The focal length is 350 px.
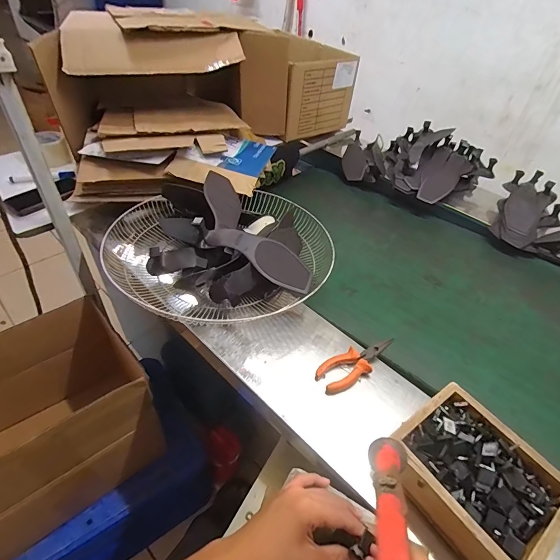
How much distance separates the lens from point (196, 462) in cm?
100.4

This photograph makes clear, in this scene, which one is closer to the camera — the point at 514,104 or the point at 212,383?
the point at 212,383

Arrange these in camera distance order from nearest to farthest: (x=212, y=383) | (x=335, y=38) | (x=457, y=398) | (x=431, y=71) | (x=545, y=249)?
(x=457, y=398) < (x=545, y=249) < (x=212, y=383) < (x=431, y=71) < (x=335, y=38)

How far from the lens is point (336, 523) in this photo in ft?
1.129

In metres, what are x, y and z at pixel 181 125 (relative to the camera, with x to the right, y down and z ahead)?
(-0.251, -0.396, 0.902)

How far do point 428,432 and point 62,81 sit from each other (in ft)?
3.616

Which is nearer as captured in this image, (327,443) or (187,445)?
(327,443)

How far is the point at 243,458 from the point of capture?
109.0 centimetres

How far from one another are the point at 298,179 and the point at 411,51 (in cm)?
112.5

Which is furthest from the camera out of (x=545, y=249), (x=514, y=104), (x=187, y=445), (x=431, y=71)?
(x=431, y=71)

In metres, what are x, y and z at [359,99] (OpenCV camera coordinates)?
(0.444, -0.999, 1.956)

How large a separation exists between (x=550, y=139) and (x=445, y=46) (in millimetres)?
634

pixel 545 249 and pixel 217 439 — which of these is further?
pixel 217 439

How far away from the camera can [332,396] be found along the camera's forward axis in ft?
1.811

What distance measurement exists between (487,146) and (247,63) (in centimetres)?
125.9

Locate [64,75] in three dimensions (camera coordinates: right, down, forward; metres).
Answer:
(-0.542, -0.513, 0.886)

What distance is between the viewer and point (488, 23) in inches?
58.71

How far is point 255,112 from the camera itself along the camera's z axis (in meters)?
1.126

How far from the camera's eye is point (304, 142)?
1159mm

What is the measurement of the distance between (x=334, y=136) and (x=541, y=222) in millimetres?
681

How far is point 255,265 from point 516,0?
1.644 metres

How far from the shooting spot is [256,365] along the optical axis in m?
0.577

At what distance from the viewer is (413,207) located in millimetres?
1055
